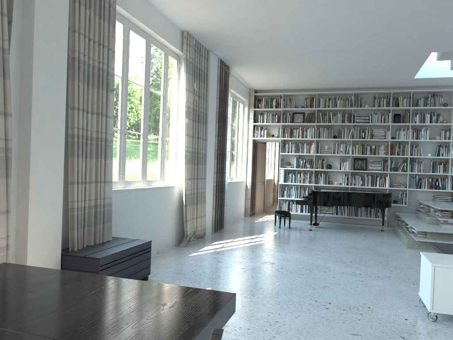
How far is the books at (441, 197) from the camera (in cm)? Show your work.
Edges: (433, 196), (451, 197)
Actual size ≈ 41.4 cm
Apparent size = √((451 - 433)² + (197 - 196)²) = 18 px
Focal length ≈ 390 px
Distance from the camera = focal length · actual size / apparent size = 390 · 41.4 / 18 = 897.0 cm
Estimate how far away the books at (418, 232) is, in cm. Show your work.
Edges: (412, 230), (425, 233)
Actual size ≈ 24.0 cm
Apparent size = √((425 - 412)² + (233 - 230)²) = 13 px
Distance from the camera = focal length · actual size / apparent size = 390 · 24.0 / 13 = 720.0 cm
